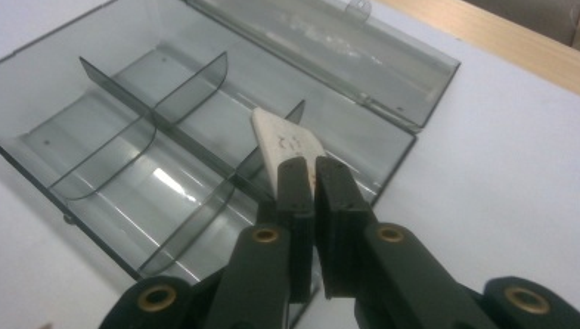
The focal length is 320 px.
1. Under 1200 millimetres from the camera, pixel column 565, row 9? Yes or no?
No.
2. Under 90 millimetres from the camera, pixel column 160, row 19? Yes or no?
No.
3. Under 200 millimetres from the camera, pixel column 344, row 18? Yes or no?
No.
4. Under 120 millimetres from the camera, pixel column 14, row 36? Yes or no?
No.
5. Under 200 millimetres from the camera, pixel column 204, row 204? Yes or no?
Yes.
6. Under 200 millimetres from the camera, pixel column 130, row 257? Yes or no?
Yes.
